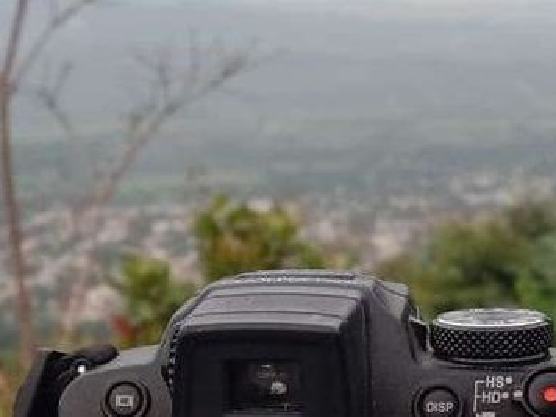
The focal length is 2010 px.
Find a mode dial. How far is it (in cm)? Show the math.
Location: (492, 335)
Edges: (430, 335), (553, 335)
Size in pixels = 553 - 430 = 123 px
Physical size ≈ 2.0 cm
Depth = focal length · physical size / size in pixels = 2010 · 2.0 / 123 = 32.7 cm
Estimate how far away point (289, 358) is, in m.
0.314
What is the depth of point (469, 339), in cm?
32.6
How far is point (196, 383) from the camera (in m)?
0.317
